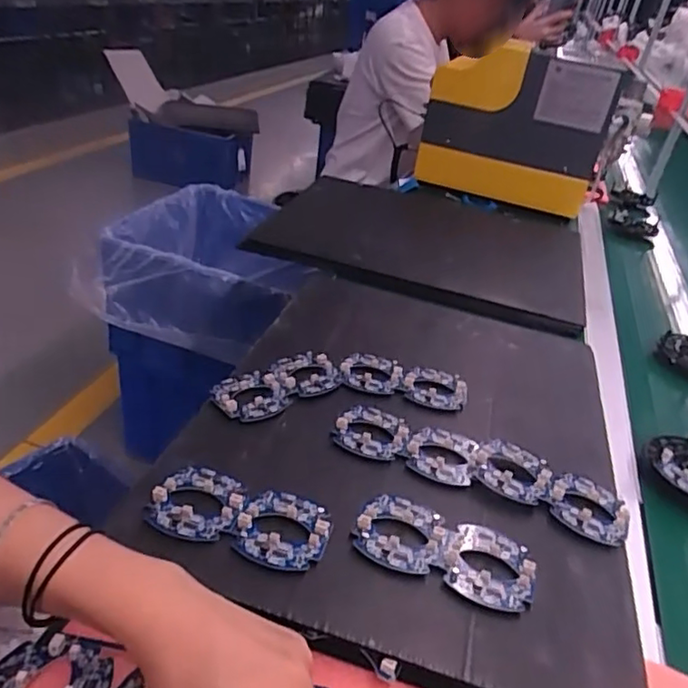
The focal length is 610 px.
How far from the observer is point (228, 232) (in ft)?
4.71

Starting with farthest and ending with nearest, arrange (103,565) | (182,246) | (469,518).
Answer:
(182,246) → (469,518) → (103,565)

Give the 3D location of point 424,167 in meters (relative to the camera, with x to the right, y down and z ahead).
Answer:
(0.161, -0.354, 1.225)

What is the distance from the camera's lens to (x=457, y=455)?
0.53 meters

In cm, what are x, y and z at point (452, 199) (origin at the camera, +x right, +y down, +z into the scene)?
(21.5, -28.6, 120.7)

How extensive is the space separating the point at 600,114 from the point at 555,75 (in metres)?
0.11

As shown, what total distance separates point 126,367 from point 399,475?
1.01 m

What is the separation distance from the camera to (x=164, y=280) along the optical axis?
1.14m

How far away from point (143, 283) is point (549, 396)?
79.8 centimetres

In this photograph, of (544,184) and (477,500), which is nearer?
(477,500)

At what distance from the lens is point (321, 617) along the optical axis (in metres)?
0.38

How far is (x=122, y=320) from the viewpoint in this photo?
114.2 centimetres

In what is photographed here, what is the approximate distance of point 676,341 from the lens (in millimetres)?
800

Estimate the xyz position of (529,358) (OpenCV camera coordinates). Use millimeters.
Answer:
(212, 16, 698)

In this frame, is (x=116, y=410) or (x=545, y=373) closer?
(x=545, y=373)

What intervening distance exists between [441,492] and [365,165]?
4.381 feet

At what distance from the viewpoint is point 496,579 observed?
416mm

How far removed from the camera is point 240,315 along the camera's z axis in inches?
44.73

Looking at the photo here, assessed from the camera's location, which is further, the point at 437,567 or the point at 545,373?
the point at 545,373

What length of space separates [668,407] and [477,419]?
331 millimetres

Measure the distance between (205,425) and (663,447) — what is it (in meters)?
0.44

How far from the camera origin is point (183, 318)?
3.737ft

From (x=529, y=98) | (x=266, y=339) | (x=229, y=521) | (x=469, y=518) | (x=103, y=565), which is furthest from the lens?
(x=529, y=98)
